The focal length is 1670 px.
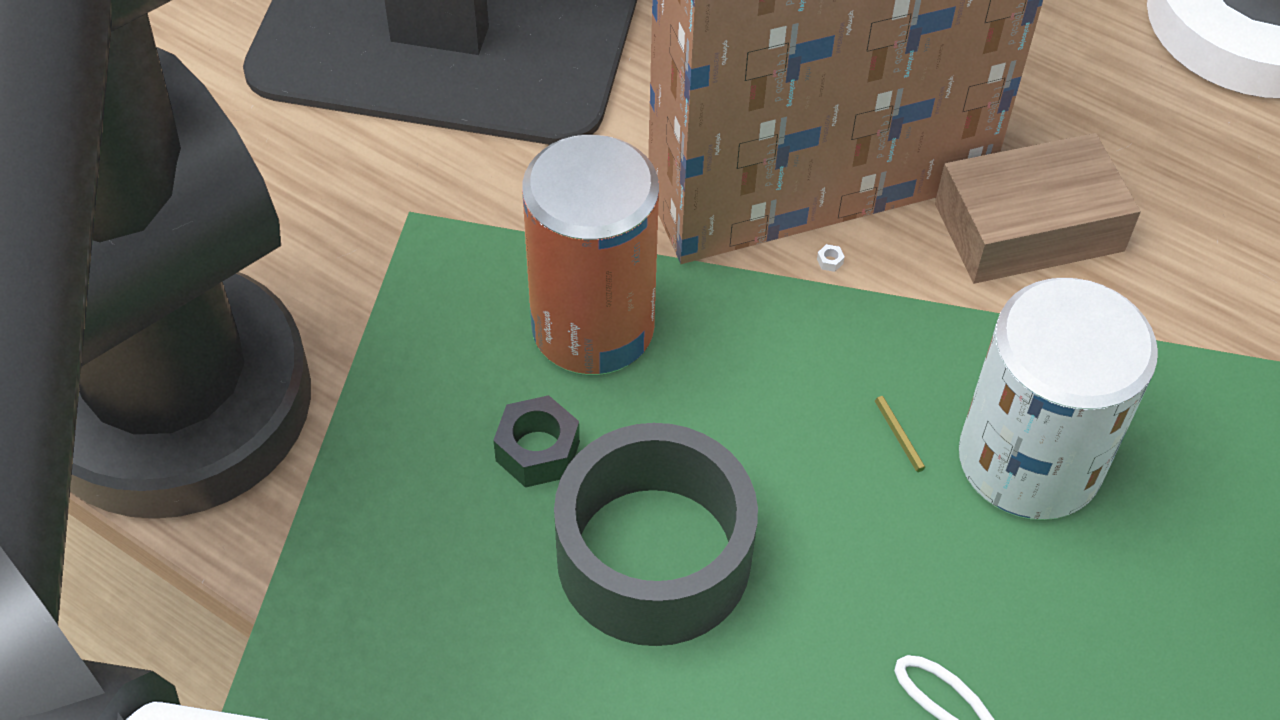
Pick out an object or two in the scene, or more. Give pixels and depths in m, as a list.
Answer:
- can (591, 252): 0.797 m

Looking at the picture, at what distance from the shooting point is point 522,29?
1.020 m

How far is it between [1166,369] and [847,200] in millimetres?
194

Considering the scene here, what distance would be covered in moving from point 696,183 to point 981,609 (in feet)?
0.857

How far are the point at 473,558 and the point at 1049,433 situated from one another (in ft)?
0.929

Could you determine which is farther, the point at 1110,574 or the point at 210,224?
the point at 1110,574

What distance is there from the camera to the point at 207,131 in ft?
2.349

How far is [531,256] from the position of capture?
2.718 feet

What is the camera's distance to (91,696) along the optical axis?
44.6 cm

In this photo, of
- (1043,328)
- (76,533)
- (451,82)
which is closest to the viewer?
(1043,328)

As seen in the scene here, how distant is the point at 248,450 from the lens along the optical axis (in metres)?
0.820

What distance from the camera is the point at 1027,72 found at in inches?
40.13

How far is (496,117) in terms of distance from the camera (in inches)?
38.53

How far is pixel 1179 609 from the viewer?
813 mm

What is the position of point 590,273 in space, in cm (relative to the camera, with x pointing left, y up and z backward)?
(2.4, 4.2, -81.0)

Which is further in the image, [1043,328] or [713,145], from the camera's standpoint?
[713,145]

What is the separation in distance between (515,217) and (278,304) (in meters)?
0.151

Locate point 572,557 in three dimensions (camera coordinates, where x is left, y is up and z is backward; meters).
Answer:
(0.031, -0.091, -0.771)
